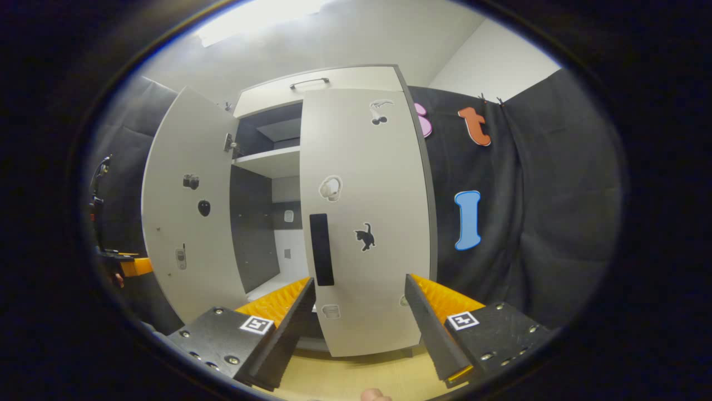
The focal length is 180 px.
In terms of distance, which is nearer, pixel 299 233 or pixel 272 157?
pixel 272 157

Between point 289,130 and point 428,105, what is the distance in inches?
29.02

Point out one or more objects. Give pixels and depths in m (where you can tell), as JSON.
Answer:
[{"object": "black handle", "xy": [322, 249]}, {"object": "cabinet", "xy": [317, 83], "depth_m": 0.401}]

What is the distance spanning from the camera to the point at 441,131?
0.769m

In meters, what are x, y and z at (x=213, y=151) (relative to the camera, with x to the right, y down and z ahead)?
(-0.343, -0.145, 0.308)

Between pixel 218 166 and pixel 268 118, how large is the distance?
24.1 cm

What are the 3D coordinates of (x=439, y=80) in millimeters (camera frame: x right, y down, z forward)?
(997, -1709, 1494)

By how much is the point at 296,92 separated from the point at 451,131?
0.766 m

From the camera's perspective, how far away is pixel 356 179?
0.355 metres

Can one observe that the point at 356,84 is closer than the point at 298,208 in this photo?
Yes

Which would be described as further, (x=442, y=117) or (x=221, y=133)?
(x=442, y=117)

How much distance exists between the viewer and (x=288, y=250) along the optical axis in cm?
66.3

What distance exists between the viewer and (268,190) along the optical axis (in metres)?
0.625

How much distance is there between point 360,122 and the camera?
1.191 ft

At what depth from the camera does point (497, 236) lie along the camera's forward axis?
2.407 feet

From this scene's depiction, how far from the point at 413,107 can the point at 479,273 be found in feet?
3.135

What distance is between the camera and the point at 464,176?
2.484ft

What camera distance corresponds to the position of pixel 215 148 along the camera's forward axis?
1.024ft
